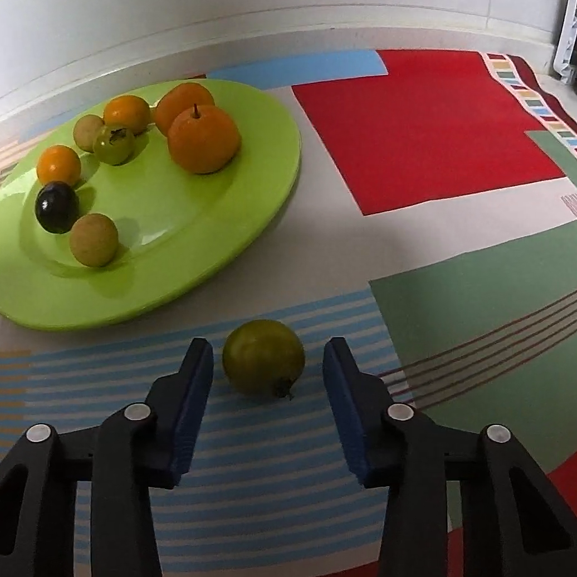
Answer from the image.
Length of the straight line joining the green fruit at (263, 355) and the patterned mat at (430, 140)?
[a] 18.1 cm
[b] 39.7 cm
[c] 86.8 cm
[d] 8.3 cm
Answer: a
From where this photo was taken, how far away is the patterned mat?
[a] 20.1 cm
[b] 30.5 cm
Answer: a
Can you estimate how wide the green fruit actually is?
Answer: 2.8 cm.
